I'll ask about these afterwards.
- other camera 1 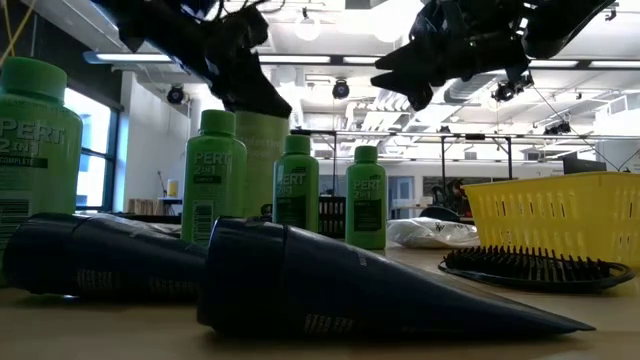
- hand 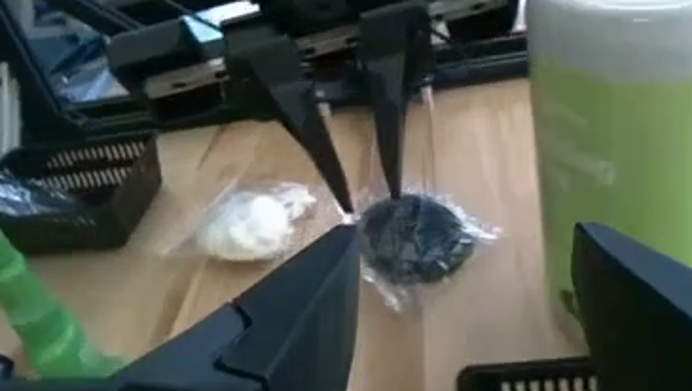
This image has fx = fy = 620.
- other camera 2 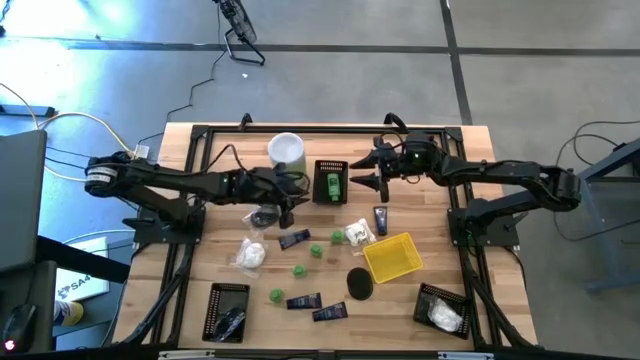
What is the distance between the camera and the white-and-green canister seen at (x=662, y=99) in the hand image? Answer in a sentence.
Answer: The white-and-green canister seen at (x=662, y=99) in the hand image sits about 22.3cm away.
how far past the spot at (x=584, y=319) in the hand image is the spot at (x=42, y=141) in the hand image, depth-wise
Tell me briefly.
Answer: About 59.0cm further away.
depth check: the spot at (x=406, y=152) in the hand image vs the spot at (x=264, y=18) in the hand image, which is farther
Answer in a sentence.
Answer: It would be the spot at (x=406, y=152) in the hand image.
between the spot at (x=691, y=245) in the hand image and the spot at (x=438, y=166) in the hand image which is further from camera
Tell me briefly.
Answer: Farther: the spot at (x=438, y=166) in the hand image
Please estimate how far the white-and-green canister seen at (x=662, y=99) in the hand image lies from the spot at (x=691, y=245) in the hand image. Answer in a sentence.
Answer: That's roughly 8.2cm.
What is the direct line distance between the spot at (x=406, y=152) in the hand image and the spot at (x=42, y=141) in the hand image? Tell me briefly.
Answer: About 40.1cm.
